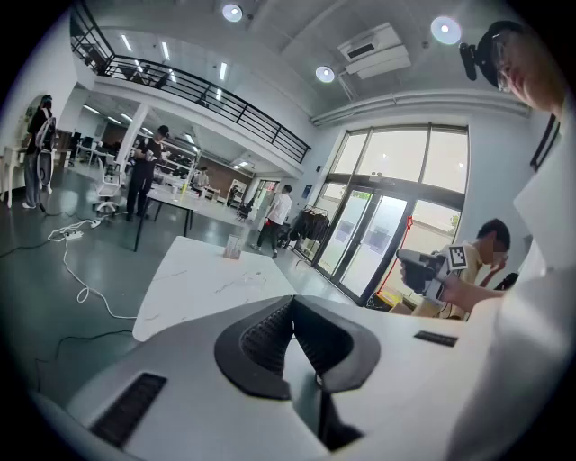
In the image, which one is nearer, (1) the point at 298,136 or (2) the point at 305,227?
(2) the point at 305,227

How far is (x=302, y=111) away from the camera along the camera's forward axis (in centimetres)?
420.2

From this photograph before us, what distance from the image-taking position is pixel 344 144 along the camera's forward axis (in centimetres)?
395.3

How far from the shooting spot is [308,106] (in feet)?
13.317

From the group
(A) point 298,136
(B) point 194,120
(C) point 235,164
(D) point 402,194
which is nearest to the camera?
(D) point 402,194

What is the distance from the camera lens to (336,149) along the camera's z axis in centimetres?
393.0

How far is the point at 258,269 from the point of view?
83.9cm

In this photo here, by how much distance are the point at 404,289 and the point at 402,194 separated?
1.884 m

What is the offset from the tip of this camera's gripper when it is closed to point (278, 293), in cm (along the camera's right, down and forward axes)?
(-6.5, 28.6, 57.6)

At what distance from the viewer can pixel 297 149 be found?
4.604 m

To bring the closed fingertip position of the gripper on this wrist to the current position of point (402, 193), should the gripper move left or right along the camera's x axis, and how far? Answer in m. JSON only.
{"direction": "right", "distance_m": 2.350}

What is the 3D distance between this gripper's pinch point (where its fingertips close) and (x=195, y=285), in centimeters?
55.5

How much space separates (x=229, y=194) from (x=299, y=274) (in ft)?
17.294

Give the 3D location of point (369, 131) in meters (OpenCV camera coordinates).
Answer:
(2.393, -2.919, 3.203)

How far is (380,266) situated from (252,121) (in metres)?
5.213

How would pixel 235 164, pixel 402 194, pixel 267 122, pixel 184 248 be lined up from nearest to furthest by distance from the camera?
pixel 184 248 < pixel 402 194 < pixel 267 122 < pixel 235 164

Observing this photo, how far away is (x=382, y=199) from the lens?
2660mm

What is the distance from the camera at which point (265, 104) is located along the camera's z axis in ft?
11.668

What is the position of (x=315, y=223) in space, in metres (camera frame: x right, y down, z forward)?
(0.645, -0.143, 3.302)

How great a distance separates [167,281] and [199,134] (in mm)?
5871

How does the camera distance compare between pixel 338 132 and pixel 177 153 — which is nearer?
pixel 177 153

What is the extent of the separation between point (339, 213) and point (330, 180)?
1.219 m

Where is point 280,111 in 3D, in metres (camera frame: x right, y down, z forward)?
(-0.307, -4.124, 3.856)

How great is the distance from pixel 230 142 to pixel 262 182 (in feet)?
8.966

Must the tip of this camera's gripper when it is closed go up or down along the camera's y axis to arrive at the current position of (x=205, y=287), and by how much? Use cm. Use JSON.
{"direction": "down", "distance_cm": 18.7}

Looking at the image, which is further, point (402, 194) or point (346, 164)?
point (346, 164)

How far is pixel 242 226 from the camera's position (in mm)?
4716
